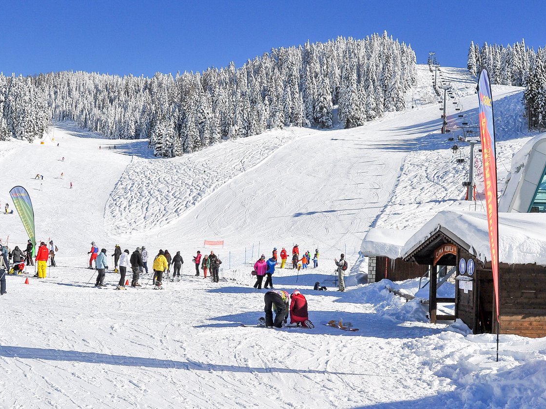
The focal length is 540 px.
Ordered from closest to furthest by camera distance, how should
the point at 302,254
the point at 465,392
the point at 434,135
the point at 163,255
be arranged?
1. the point at 465,392
2. the point at 163,255
3. the point at 302,254
4. the point at 434,135

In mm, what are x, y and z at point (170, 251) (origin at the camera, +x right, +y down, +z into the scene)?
(-5992, 2745, 31191)

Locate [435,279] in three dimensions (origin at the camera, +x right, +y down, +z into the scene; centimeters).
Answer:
(374, 174, 1239)

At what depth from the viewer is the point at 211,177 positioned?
50.5 metres

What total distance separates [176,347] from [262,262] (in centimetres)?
1008

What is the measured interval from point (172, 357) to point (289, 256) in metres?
23.3

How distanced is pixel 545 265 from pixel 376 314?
5277 mm

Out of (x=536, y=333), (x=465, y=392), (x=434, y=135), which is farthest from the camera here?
(x=434, y=135)

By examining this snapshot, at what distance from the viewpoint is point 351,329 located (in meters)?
10.9

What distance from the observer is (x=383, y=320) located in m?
12.6

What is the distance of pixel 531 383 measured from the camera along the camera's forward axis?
5826 millimetres

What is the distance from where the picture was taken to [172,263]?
25.3 m

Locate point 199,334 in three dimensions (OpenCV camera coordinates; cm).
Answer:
(-135, 239, 983)

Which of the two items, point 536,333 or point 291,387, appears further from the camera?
point 536,333

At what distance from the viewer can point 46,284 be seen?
705 inches

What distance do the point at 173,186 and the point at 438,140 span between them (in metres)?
28.7

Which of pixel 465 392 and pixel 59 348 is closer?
pixel 465 392

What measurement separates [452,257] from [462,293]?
90.2 inches

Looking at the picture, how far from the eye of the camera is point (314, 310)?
14016 mm

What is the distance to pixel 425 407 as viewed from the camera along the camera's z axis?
5829 millimetres

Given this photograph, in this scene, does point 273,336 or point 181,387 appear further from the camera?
point 273,336

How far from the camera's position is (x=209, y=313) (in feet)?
41.0

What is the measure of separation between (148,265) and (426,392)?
23404 millimetres
